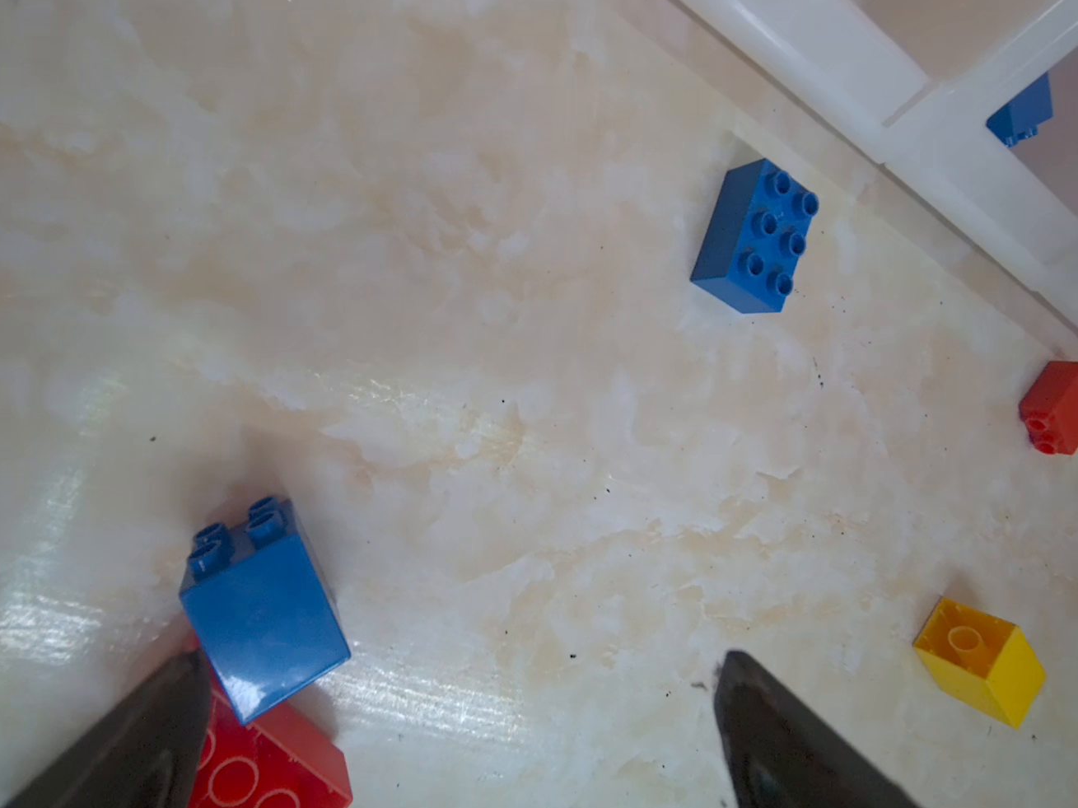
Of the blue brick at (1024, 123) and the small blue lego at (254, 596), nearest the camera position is the small blue lego.
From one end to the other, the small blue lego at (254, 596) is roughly 4.8 centimeters.
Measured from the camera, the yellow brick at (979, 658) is 26.6 centimeters away.
